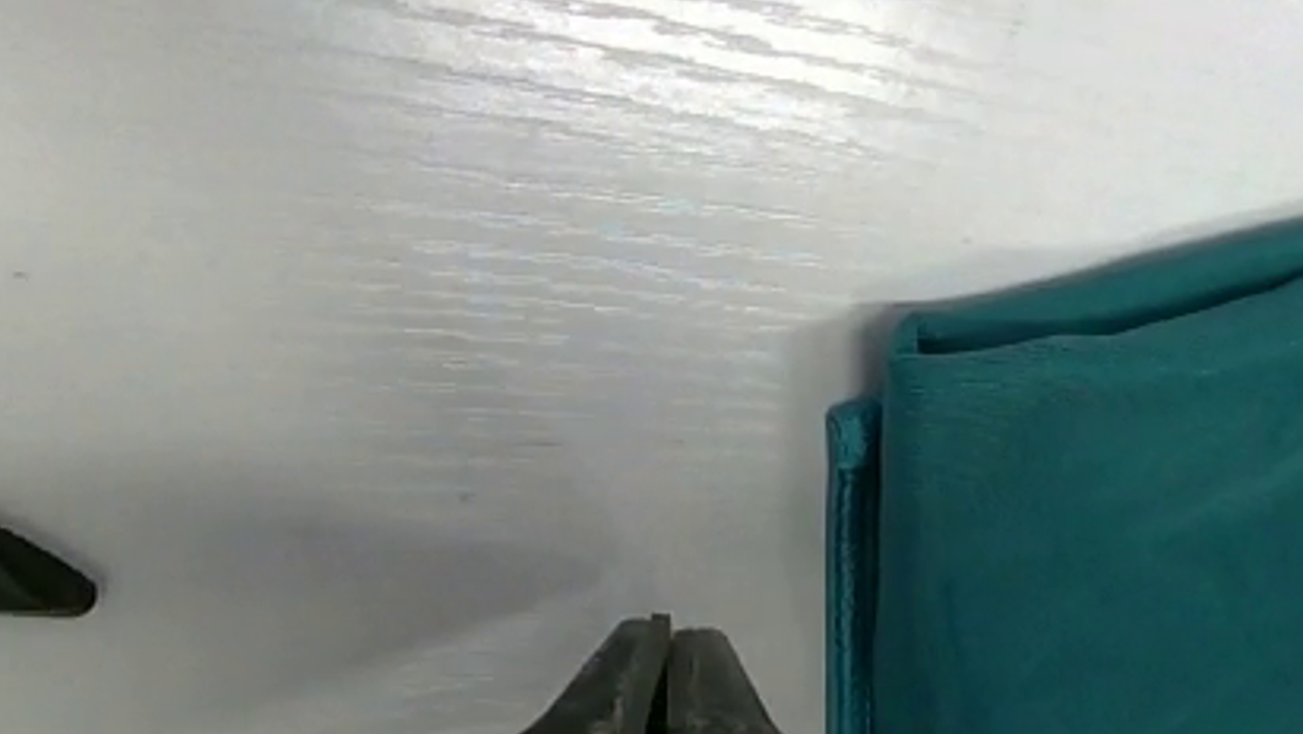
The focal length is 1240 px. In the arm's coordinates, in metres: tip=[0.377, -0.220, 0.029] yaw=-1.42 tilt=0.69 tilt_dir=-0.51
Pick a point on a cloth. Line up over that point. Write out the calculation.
Cloth: at (1295, 529)
Going straight down, the gripper lands at: (655, 636)
Offset right in the picture ≈ 0.133 m
Offset up in the picture ≈ -0.015 m (measured in the arm's xy plane; from this camera angle, the point appears above the landing spot)
Picture right, in the arm's axes = (cos(yaw), sin(yaw)) = (cos(-1.42), sin(-1.42)) = (0.150, -0.989)
Picture up, in the arm's axes = (-sin(yaw), cos(yaw)) = (0.989, 0.150)
Move = offset right · picture right + offset up · picture up = 0.133 · (0.150, -0.989) + (-0.015) · (0.989, 0.150) = (0.005, -0.134) m
Goal = tip + move = (0.377, -0.220) + (0.005, -0.134) = (0.382, -0.354) m
Length of the move = √(0.005² + (-0.134)²) = 0.134 m
Lined up before the move (within 0.02 m)? 0.134 ≥ 0.02, so no
